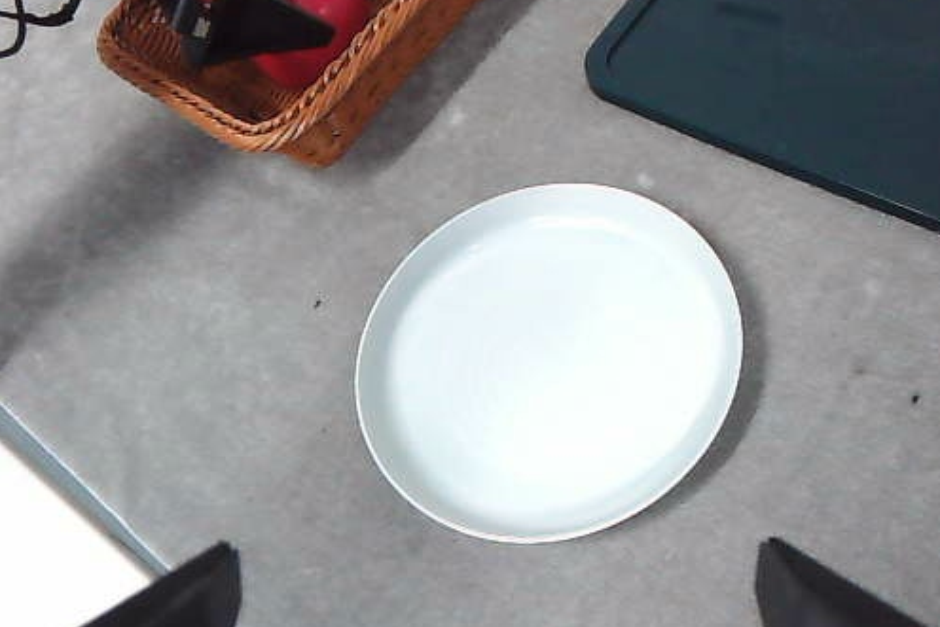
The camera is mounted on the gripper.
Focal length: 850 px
* **end effector tip to the white plate @ (x=548, y=357) distance (centimetres):** 29
